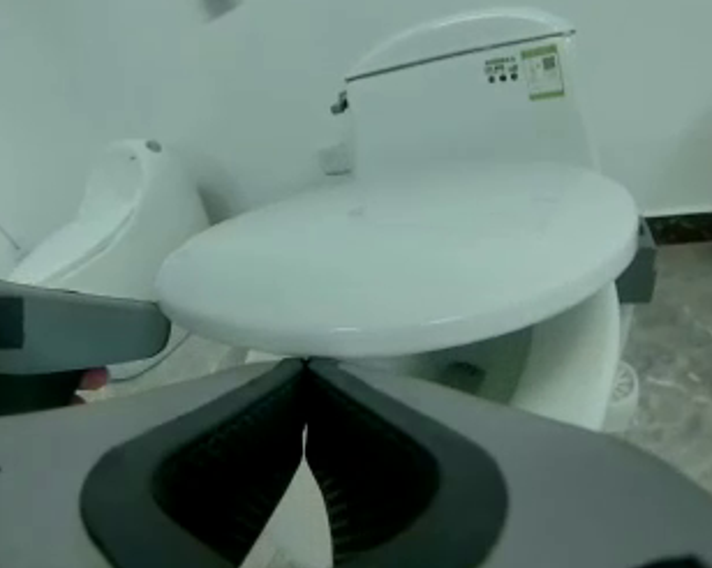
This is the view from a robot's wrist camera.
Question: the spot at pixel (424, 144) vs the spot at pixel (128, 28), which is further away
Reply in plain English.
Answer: It's the spot at pixel (128, 28).

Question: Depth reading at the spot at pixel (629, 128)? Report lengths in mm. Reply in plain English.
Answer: 657 millimetres or so.

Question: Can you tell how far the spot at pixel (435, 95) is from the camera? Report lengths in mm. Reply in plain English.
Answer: 476 millimetres from the camera.

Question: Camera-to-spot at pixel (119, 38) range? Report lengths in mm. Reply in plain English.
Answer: Roughly 886 millimetres.

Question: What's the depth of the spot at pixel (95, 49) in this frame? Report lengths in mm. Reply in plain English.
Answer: Looks like 951 millimetres.

